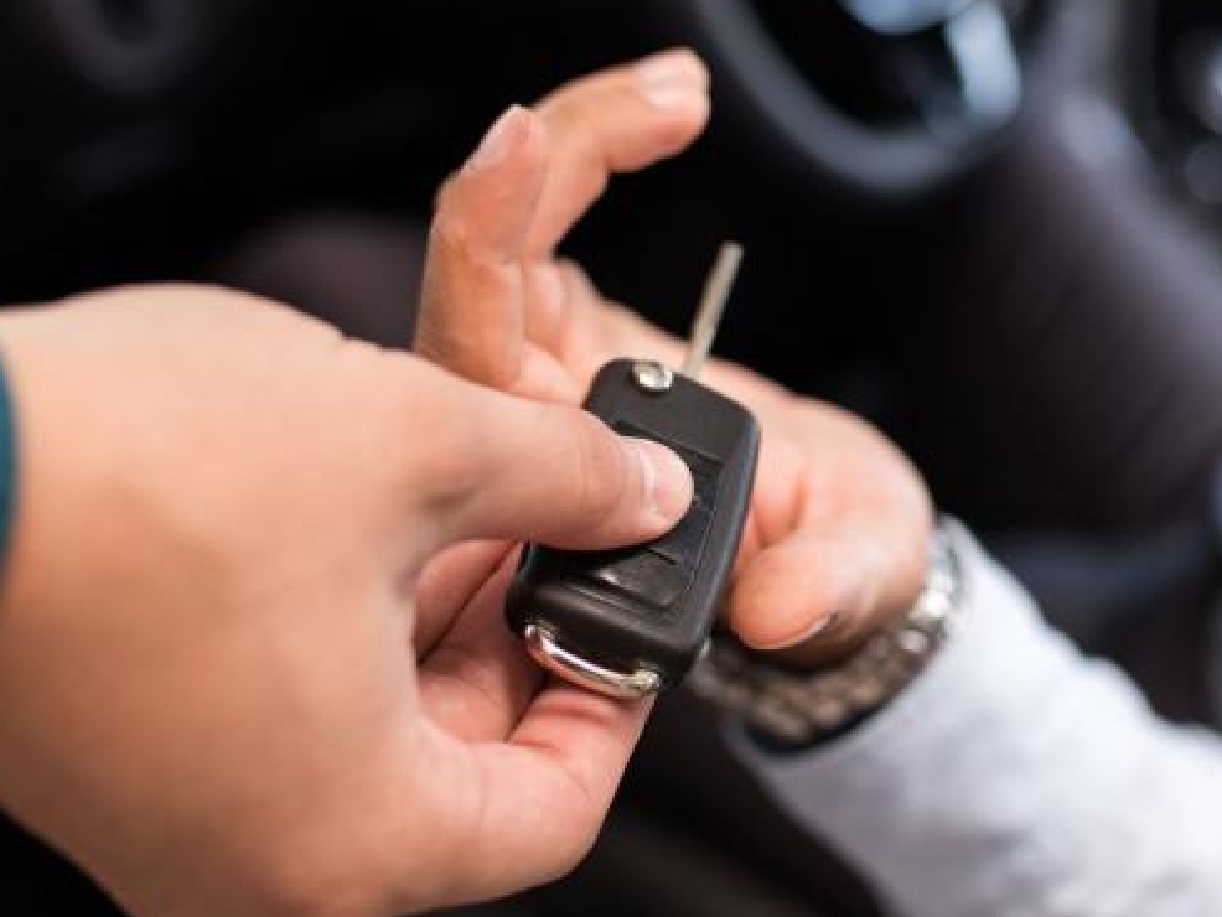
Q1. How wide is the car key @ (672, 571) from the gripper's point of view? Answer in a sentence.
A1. The car key @ (672, 571) measures 1.6 inches across.

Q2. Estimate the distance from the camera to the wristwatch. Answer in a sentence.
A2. The scene depth at the wristwatch is 27.6 inches.

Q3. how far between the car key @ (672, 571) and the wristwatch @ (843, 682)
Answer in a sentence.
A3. A string stretched from the car key @ (672, 571) to the wristwatch @ (843, 682) would measure 6.1 inches.

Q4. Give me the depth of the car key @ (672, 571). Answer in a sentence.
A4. Relative to the camera, the car key @ (672, 571) sits at a depth of 21.8 inches.

